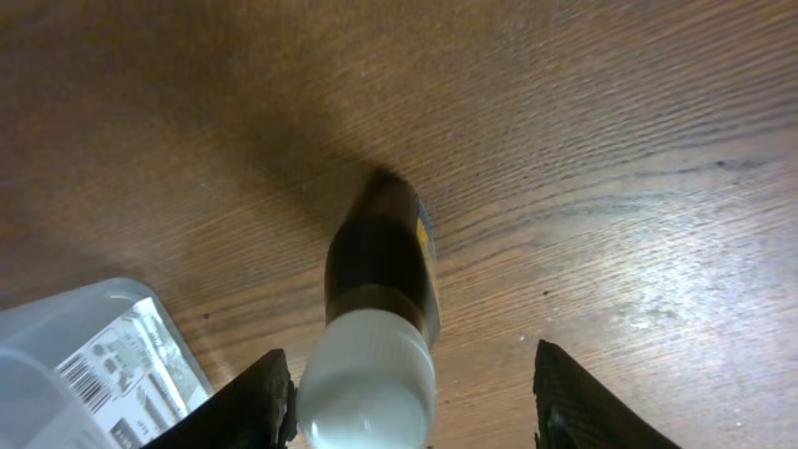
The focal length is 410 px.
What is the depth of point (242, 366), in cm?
22.2
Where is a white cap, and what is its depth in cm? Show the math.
Pixel: (367, 387)
Opposite edges: (302, 379), (434, 379)
Size in pixels = 434 − 302 = 132 px
Actual size ≈ 2.9 cm
Depth = focal length × actual size / size in pixels = 410 × 2.9 / 132 = 9.0 cm
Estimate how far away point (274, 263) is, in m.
0.200
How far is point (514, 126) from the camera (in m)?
0.170
